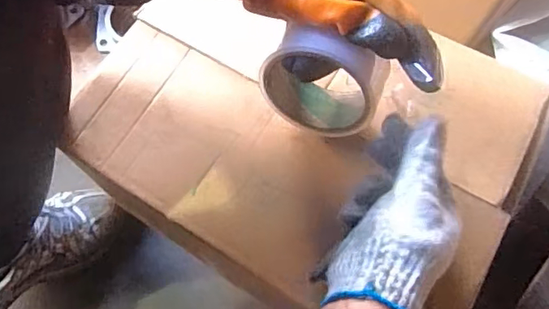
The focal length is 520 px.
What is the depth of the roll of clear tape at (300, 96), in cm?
40.0
